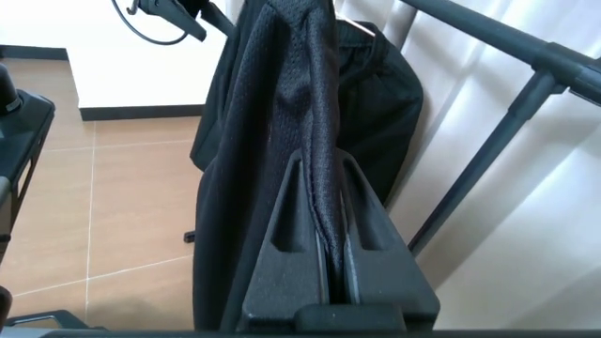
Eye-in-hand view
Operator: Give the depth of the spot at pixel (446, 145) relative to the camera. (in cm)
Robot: About 58.5 cm.
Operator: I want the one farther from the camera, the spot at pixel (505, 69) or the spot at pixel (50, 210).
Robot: The spot at pixel (50, 210).
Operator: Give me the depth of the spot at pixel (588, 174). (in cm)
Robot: About 41.2 cm.
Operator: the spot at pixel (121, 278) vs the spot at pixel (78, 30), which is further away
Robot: The spot at pixel (78, 30).
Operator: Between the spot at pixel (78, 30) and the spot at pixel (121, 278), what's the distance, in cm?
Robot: About 120.6 cm.
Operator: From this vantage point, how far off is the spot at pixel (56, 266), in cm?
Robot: About 105.0 cm.
